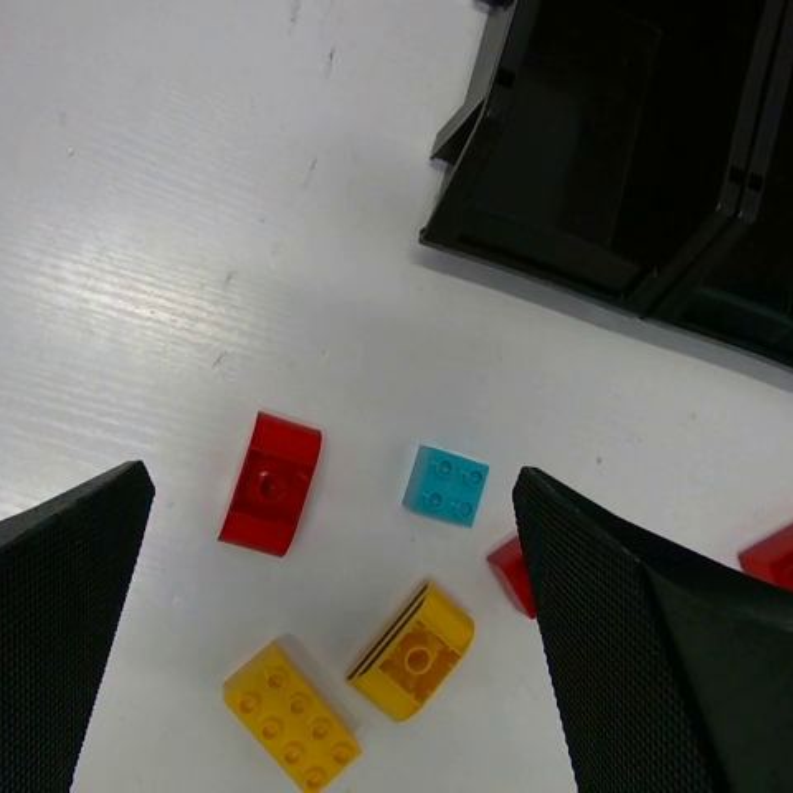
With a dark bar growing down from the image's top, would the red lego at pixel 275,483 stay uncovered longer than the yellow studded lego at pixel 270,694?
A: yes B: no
B
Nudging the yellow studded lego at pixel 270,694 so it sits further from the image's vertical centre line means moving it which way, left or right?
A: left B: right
A
